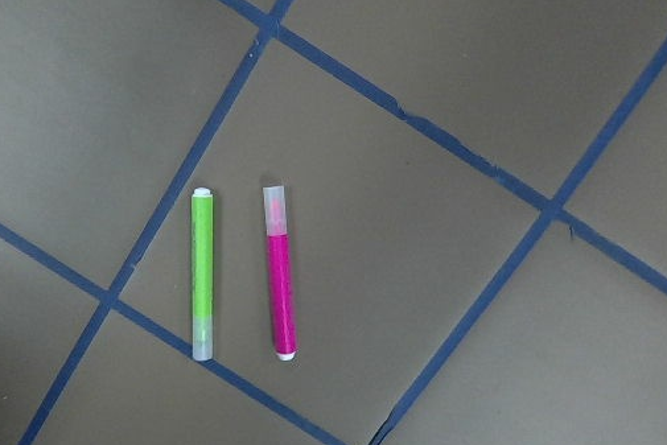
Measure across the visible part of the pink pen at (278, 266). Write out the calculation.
True size ≈ 13.1 cm
Opposite edges: (272, 187), (286, 359)
Size in the image = √((286 − 272)² + (359 − 187)²) = 173 px
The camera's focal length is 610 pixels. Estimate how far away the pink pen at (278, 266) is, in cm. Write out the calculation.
Depth = focal length × true size ÷ size in the image = 610 × 13.1 ÷ 173 = 46.2 cm
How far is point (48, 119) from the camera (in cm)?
46.6
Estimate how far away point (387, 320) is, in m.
0.471
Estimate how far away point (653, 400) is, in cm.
46.1
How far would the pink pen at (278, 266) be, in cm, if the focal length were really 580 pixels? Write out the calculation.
Depth = focal length × true size ÷ size in the image = 580 × 13.1 ÷ 173 = 43.9 cm
